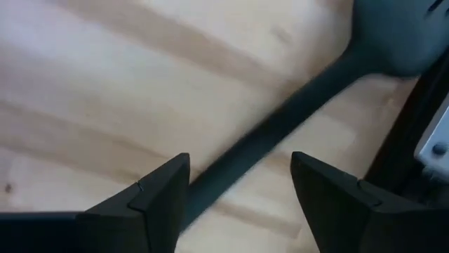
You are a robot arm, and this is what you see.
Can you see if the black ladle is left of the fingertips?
Nope.
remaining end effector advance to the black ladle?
4.0 centimetres.
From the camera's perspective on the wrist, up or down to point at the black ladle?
Up.
